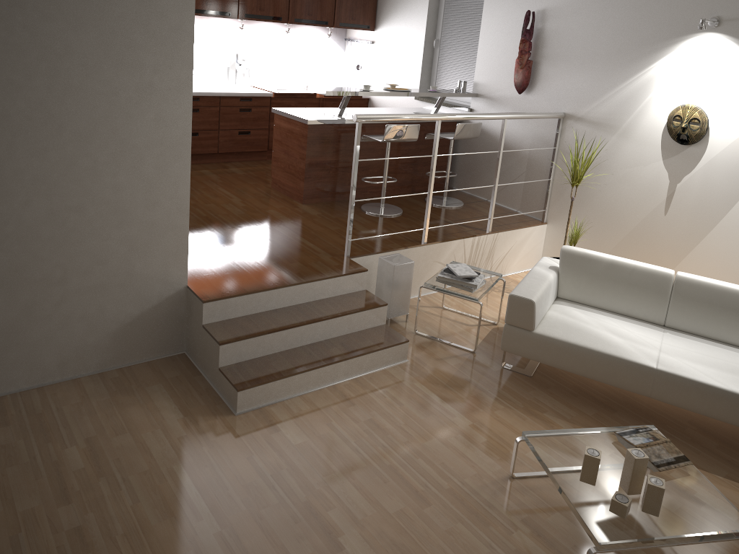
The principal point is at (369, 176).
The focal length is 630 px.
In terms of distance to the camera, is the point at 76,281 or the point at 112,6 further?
the point at 76,281

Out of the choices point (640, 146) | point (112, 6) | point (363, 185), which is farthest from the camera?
point (363, 185)

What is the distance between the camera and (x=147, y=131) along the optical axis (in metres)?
3.52

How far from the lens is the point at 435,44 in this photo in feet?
23.7

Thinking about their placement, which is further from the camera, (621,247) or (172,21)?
(621,247)

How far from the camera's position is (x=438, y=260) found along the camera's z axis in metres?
5.20

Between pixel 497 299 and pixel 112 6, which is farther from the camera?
pixel 497 299

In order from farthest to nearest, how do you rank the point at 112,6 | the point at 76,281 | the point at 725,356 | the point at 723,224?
the point at 723,224 → the point at 725,356 → the point at 76,281 → the point at 112,6

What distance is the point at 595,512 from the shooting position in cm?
260

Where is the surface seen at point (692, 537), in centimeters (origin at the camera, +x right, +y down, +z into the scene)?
(129, 144, 252)

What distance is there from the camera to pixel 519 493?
303 cm

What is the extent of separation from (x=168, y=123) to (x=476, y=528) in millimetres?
2578

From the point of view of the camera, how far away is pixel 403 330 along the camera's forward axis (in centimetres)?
455

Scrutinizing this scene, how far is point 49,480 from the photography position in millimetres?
2829

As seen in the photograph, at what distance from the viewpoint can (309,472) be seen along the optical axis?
3.04 m

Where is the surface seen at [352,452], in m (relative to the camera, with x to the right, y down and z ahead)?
(-0.09, 1.40, 3.20)

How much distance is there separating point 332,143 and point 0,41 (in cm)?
320

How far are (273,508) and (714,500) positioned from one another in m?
1.92

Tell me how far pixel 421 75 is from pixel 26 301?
4.95m

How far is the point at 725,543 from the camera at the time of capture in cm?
284

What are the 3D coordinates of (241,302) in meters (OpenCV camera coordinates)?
(-0.78, 0.77, 3.86)

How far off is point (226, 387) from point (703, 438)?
8.93ft

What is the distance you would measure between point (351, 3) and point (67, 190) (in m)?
4.96
